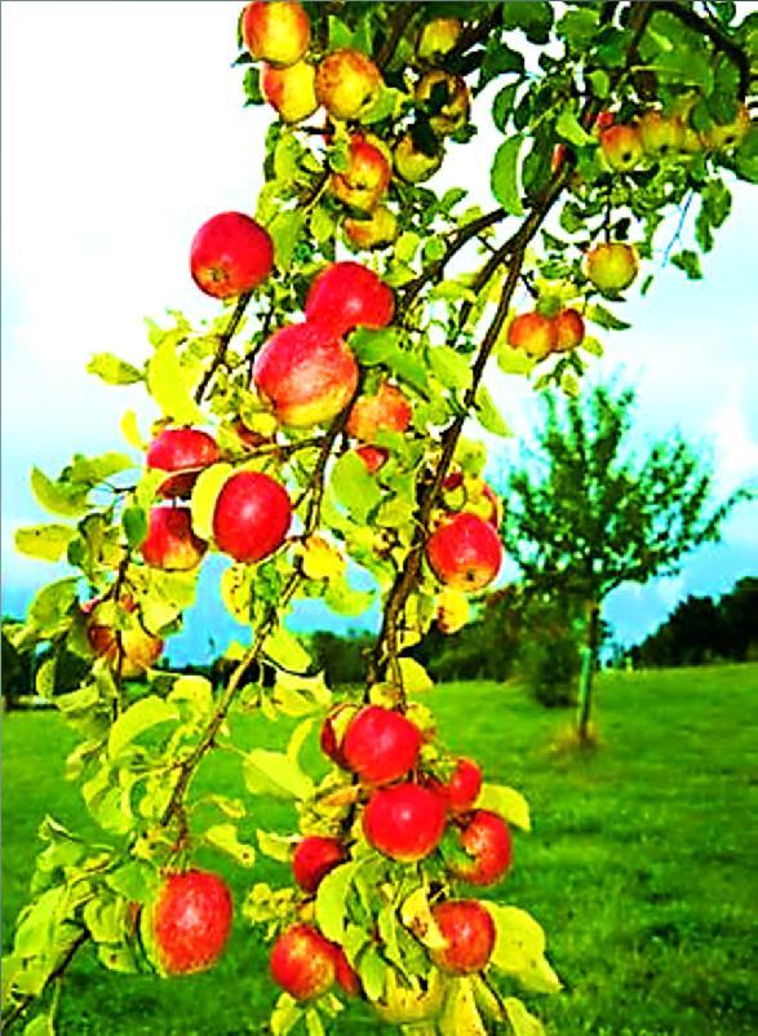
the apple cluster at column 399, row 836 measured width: 0.2m
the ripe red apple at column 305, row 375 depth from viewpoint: 1.7m
